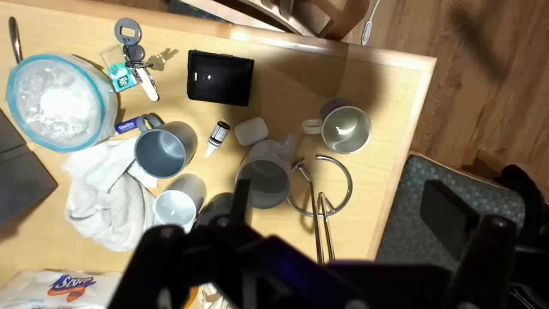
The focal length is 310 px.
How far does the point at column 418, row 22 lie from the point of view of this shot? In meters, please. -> 1.40
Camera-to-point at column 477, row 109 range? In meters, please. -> 1.52
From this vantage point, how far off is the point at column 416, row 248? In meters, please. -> 1.02
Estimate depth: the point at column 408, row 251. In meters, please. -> 1.02
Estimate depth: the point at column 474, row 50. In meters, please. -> 1.43
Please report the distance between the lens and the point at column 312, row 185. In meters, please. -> 0.62
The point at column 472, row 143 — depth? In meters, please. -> 1.58
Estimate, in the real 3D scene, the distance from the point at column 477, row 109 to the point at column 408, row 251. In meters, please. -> 0.91
